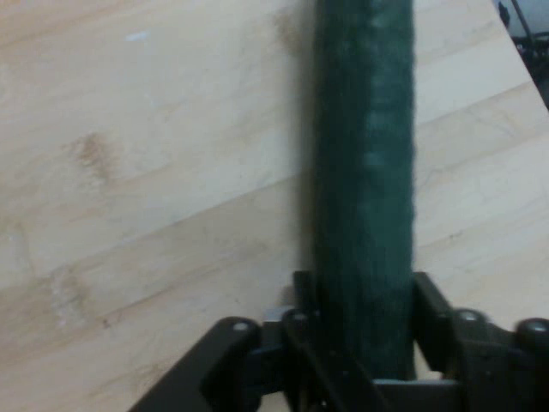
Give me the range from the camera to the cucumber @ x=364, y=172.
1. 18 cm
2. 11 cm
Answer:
1
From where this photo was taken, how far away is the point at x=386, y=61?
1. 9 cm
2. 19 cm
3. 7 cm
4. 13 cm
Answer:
2
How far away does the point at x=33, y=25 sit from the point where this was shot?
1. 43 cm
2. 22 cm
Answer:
2
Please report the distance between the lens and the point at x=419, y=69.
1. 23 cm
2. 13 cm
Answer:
1
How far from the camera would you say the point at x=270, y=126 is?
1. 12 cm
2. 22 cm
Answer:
2
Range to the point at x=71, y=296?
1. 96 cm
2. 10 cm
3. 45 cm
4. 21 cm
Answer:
4
